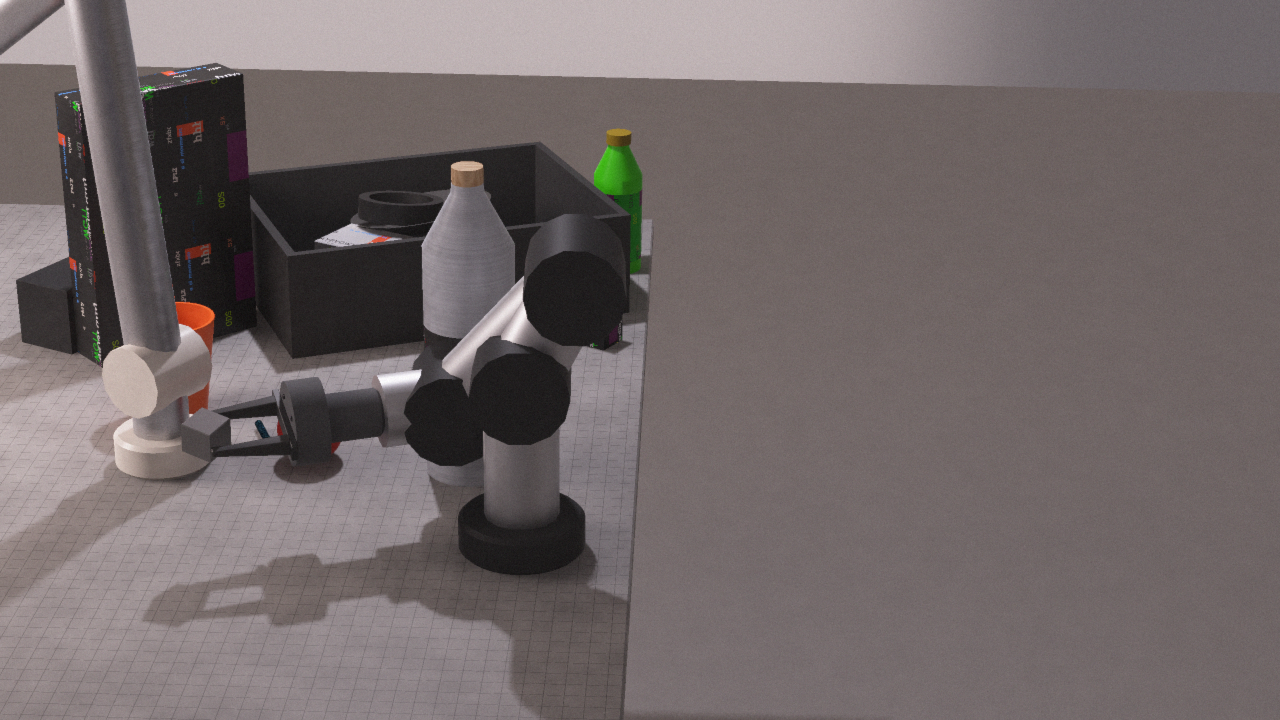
The range from the camera to the block seen at <205, 433> is 6 ft.
Of the spot at pixel <223, 215> and the spot at pixel <423, 509>, the one with the larger depth is the spot at pixel <223, 215>.
As for the spot at pixel <297, 357> and the spot at pixel <104, 34>, the farther away is the spot at pixel <297, 357>.
The vector from the spot at pixel <433, 218> to the spot at pixel <499, 483> has a length of 2 ft.
